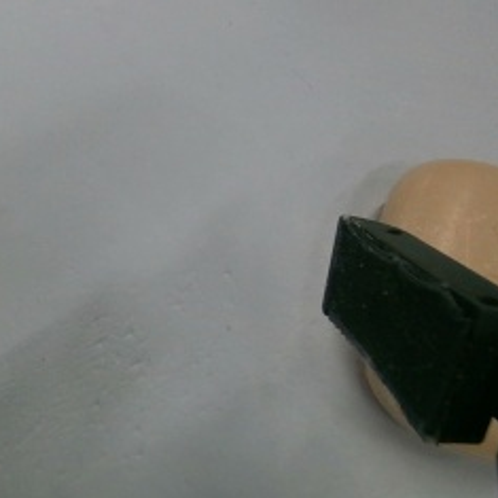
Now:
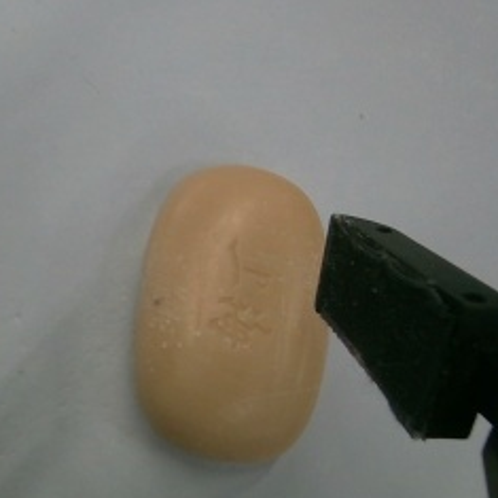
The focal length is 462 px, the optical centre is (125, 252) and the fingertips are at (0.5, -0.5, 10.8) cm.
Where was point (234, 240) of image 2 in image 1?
[495, 223]
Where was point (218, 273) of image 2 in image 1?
[481, 251]
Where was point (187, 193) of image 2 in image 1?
[419, 184]
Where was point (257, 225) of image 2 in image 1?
out of view
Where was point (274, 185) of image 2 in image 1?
out of view
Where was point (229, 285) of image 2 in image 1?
[497, 263]
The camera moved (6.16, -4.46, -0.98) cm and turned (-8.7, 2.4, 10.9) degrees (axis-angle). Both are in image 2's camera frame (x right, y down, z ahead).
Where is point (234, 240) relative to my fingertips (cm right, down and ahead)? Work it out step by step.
In image 1: (495, 223)
Lens distortion: small
Without the rotation = (495, 223) rotated by (8.7, -2.4, -10.9) degrees = (457, 85)
Parallax in x = 457 - 234 = 223 px
Pixels from centre = 457 - 125 = 332 px
Depth = (focal length * move right - pixels from centre * move ahead) / parallax = (462 * 6.16 - 332 * (-0.98)) / 223 = (2845.92 - (-325.36)) / 223 = 3171.28 / 223 = 14.2 cm
Right of the camera = (x - centre x) * depth / focal length = (234 - 125) * 14.2 / 462 = 3.4 cm
Down from the camera = (y - centre y) * depth / focal length = (240 - 252) * 14.2 / 462 = -0.4 cm
From the fingertips = (right, down, depth) - fingertips = (3.4, -0.4, 14.2) - (0.5, -0.5, 10.8) = (2.9, 0.1, 3.4) cm
Between the fingers? no
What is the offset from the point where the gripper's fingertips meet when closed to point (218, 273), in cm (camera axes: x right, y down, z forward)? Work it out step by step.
In image 1: (481, 251)
Lens distortion: small
Without the rotation = (481, 251) rotated by (8.7, -2.4, -10.9) degrees = (446, 116)
Parallax in x = 446 - 218 = 228 px
Pixels from centre = 446 - 125 = 321 px
Depth = (focal length * move right - pixels from centre * move ahead) / parallax = (462 * 6.16 - 321 * (-0.98)) / 228 = (2845.92 - (-314.58)) / 228 = 3160.5 / 228 = 13.9 cm
Right of the camera = (x - centre x) * depth / focal length = (218 - 125) * 13.9 / 462 = 2.8 cm
Down from the camera = (y - centre y) * depth / focal length = (273 - 252) * 13.9 / 462 = 0.6 cm
From the fingertips = (right, down, depth) - fingertips = (2.8, 0.6, 13.9) - (0.5, -0.5, 10.8) = (2.3, 1.1, 3.1) cm
Between the fingers? no
